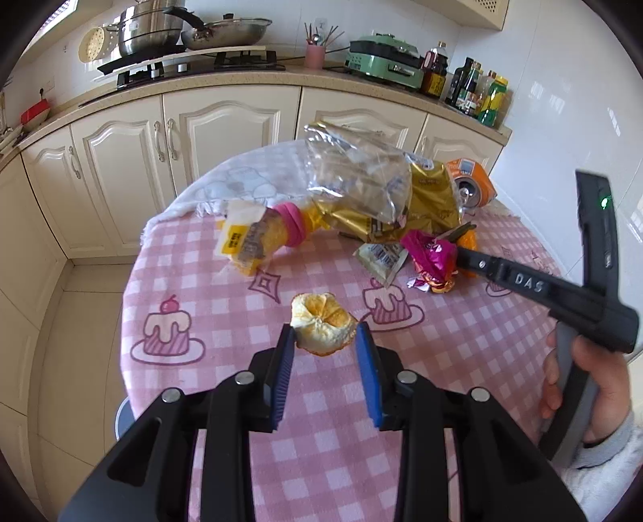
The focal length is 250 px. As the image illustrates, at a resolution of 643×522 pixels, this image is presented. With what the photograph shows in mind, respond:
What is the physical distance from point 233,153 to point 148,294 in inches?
25.81

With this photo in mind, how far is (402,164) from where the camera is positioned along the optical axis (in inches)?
6.48

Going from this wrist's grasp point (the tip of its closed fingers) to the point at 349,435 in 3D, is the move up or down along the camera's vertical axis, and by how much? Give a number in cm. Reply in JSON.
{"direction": "down", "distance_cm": 6.0}

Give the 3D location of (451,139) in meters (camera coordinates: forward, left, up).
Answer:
(0.712, -0.455, 0.463)

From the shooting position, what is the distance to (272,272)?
0.18 meters

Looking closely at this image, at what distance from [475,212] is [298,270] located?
0.960ft

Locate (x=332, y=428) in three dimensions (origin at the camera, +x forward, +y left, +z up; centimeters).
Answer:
(11.9, -0.5, -9.0)

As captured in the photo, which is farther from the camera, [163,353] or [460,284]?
[460,284]

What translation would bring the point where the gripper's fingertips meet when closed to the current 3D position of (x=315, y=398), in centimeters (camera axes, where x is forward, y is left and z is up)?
(-0.1, 0.5, -4.1)

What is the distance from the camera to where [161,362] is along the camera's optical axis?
0.400 feet

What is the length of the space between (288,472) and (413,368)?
0.10 meters

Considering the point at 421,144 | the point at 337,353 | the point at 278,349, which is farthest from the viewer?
the point at 421,144

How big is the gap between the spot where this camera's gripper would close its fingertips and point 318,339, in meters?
0.008

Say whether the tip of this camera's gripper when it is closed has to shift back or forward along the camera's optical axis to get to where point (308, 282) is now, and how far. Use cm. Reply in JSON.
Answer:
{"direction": "forward", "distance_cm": 5.4}

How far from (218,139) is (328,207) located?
0.65 metres

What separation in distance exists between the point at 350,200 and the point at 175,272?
0.14 m

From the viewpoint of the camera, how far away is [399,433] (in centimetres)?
12.0

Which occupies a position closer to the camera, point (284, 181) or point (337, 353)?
point (337, 353)

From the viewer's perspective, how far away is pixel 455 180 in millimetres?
277

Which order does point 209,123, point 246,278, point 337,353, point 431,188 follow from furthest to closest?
point 209,123 > point 431,188 > point 246,278 > point 337,353

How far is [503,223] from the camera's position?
0.32m

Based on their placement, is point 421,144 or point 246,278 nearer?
point 246,278

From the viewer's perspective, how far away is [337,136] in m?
0.17

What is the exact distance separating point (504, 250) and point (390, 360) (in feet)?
0.94

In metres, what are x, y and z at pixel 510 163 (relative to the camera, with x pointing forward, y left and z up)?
(0.719, -0.751, 0.423)

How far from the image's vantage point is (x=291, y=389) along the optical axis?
131 mm

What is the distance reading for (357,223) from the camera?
0.540 feet
